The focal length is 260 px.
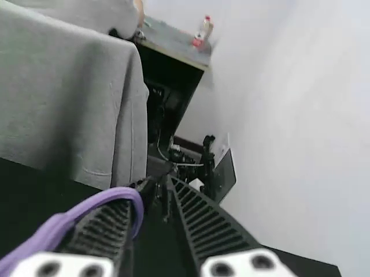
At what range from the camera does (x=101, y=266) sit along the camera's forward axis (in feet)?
0.246

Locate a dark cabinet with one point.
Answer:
(173, 74)

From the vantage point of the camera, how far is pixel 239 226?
0.303 ft

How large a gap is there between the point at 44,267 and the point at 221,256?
50 millimetres

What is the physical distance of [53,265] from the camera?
2.88 inches

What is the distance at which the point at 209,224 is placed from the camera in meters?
0.093

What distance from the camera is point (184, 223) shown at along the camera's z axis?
0.095 m

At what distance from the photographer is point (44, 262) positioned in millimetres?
73

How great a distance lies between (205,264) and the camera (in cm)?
7.7

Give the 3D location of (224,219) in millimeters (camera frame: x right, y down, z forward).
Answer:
(16, 30, 95)

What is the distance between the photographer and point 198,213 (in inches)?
3.90

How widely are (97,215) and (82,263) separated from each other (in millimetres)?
23

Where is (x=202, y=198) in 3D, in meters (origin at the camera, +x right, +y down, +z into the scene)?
(0.009, 0.026, 0.108)

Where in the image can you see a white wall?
(301, 114)

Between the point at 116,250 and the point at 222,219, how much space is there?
0.038 m

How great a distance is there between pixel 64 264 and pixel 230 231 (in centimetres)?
5.3

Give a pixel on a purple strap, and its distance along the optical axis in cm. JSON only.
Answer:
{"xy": [87, 210], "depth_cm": 9.9}
